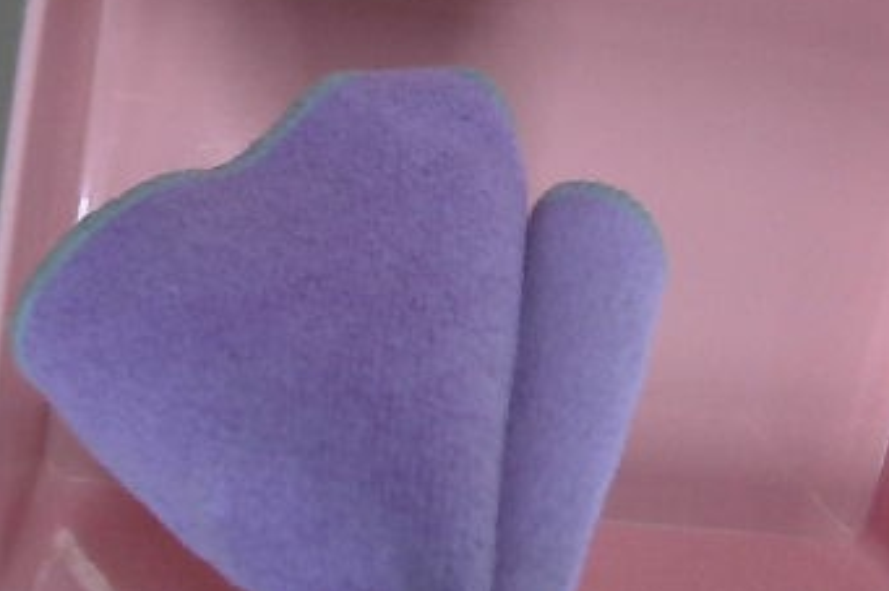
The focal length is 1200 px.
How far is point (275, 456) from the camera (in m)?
0.177
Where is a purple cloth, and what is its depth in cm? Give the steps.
Pixel: (361, 376)
Edge pixels: (230, 576), (653, 229)
Apparent size = sqrt((653 - 230)**2 + (576 - 229)**2) = 547 px
Actual size ~ 8.9 cm
Distance from the camera = focal length * actual size / apparent size = 1200 * 8.9 / 547 = 19.5 cm
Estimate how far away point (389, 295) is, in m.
0.188
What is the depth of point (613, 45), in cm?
39.1
